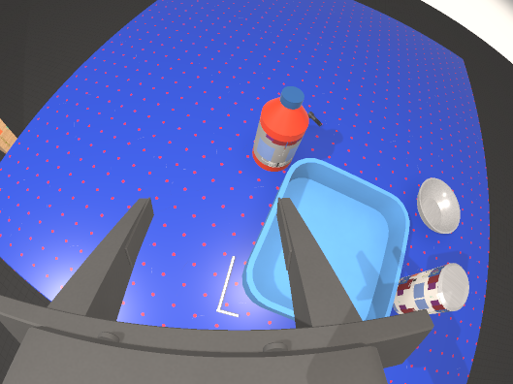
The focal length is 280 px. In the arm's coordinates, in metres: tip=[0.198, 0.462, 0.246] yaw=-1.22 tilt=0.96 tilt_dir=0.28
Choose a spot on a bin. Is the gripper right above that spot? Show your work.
Bin: at (343, 232)
Going straight down, the gripper lands at: (213, 281)
Offset right in the image ≈ 0.205 m
Offset up in the image ≈ 0.073 m
Image right, in the arm's axes = (cos(yaw), sin(yaw)) = (cos(-1.22), sin(-1.22)) = (0.344, -0.939)
Image up, in the arm's axes = (-sin(yaw), cos(yaw)) = (0.939, 0.344)
Move = offset right × image right + offset up × image up = 0.205 × (0.344, -0.939) + 0.073 × (0.939, 0.344) = (0.139, -0.167) m
Goal = tip + move = (0.198, 0.462) + (0.139, -0.167) = (0.337, 0.295) m
Length of the move = √(0.139² + (-0.167)²) = 0.217 m
Lined up (within 0.02 m)? 0.217 ≥ 0.02, so no
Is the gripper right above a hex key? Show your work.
Hex key: at (224, 290)
Going straight down, the gripper lands at: (213, 281)
Offset right in the image ≈ 0.016 m
Offset up in the image ≈ -0.012 m
Image right, in the arm's axes = (cos(yaw), sin(yaw)) = (cos(-1.22), sin(-1.22)) = (0.344, -0.939)
Image up, in the arm's axes = (-sin(yaw), cos(yaw)) = (0.939, 0.344)
Move = offset right × image right + offset up × image up = 0.016 × (0.344, -0.939) + (-0.012) × (0.939, 0.344) = (-0.006, -0.019) m
Goal = tip + move = (0.198, 0.462) + (-0.006, -0.019) = (0.192, 0.443) m
Length of the move = √((-0.006)² + (-0.019)²) = 0.01992 m
Lined up (within 0.02 m)? 0.01992 < 0.02, so yes
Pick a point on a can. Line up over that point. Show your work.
Can: at (432, 290)
Going straight down, the gripper lands at: (213, 281)
Offset right in the image ≈ 0.281 m
Offset up in the image ≈ -0.042 m
Image right, in the arm's axes = (cos(yaw), sin(yaw)) = (cos(-1.22), sin(-1.22)) = (0.344, -0.939)
Image up, in the arm's axes = (-sin(yaw), cos(yaw)) = (0.939, 0.344)
Move = offset right × image right + offset up × image up = 0.281 × (0.344, -0.939) + (-0.042) × (0.939, 0.344) = (0.057, -0.278) m
Goal = tip + move = (0.198, 0.462) + (0.057, -0.278) = (0.255, 0.184) m
Length of the move = √(0.057² + (-0.278)²) = 0.284 m
Lined up before moving (within 0.02 m)? 0.284 ≥ 0.02, so no
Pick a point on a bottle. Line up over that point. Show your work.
Bottle: at (280, 130)
Going straight down, the gripper lands at: (213, 281)
Offset right in the image ≈ 0.084 m
Offset up in the image ≈ 0.183 m
Image right, in the arm's axes = (cos(yaw), sin(yaw)) = (cos(-1.22), sin(-1.22)) = (0.344, -0.939)
Image up, in the arm's axes = (-sin(yaw), cos(yaw)) = (0.939, 0.344)
Move = offset right × image right + offset up × image up = 0.084 × (0.344, -0.939) + 0.183 × (0.939, 0.344) = (0.201, -0.016) m
Goal = tip + move = (0.198, 0.462) + (0.201, -0.016) = (0.399, 0.446) m
Length of the move = √(0.201² + (-0.016)²) = 0.202 m
Lined up before moving (within 0.02 m)? 0.202 ≥ 0.02, so no
